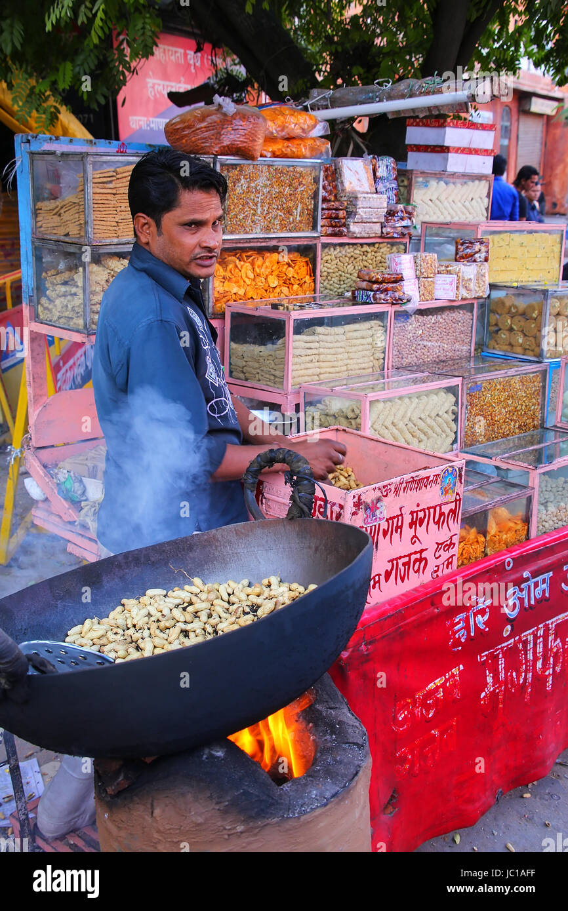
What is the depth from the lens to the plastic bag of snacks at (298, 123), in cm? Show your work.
Edge pixels: (266, 124), (327, 122)
Actual size across the line of sight ≈ 35.9 cm
Apparent size = √((327 − 266)² + (124 − 122)²) = 61 px
Focal length ≈ 780 px
Depth = focal length × actual size ÷ apparent size = 780 × 35.9 ÷ 61 = 459.0 cm
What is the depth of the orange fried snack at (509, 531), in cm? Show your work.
Edge pixels: (498, 506), (498, 551)
Actual size across the line of sight ≈ 21.2 cm
Apparent size = 551 − 506 = 45 px
Depth = focal length × actual size ÷ apparent size = 780 × 21.2 ÷ 45 = 367.5 cm
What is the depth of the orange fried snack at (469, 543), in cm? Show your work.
Edge pixels: (467, 524), (464, 565)
Actual size across the line of sight ≈ 18.7 cm
Apparent size = √((467 − 464)² + (565 − 524)²) = 41 px
Depth = focal length × actual size ÷ apparent size = 780 × 18.7 ÷ 41 = 355.8 cm
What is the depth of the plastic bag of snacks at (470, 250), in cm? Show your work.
Edge pixels: (455, 250), (489, 250)
Actual size across the line of sight ≈ 21.9 cm
Apparent size = 489 − 455 = 34 px
Depth = focal length × actual size ÷ apparent size = 780 × 21.9 ÷ 34 = 502.4 cm
